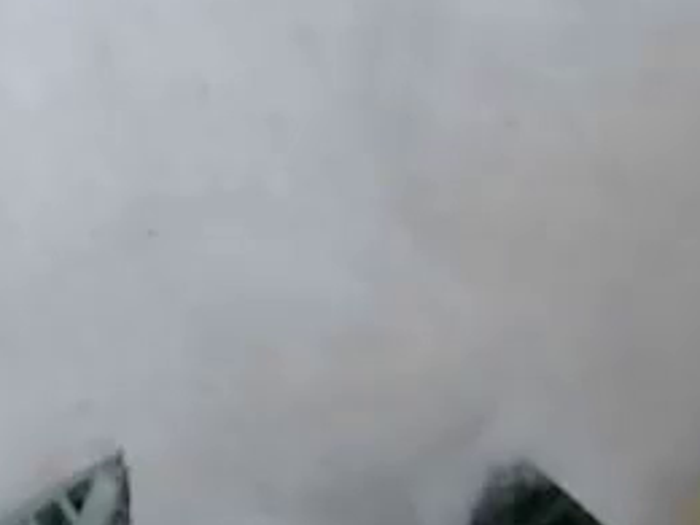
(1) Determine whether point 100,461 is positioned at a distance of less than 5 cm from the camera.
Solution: no
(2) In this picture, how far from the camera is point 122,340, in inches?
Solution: 4.8 in
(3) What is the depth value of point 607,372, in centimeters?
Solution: 12.7 cm
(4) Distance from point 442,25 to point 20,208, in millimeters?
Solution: 45 mm
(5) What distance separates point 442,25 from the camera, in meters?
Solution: 0.119 m
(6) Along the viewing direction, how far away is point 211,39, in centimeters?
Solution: 11.8 cm
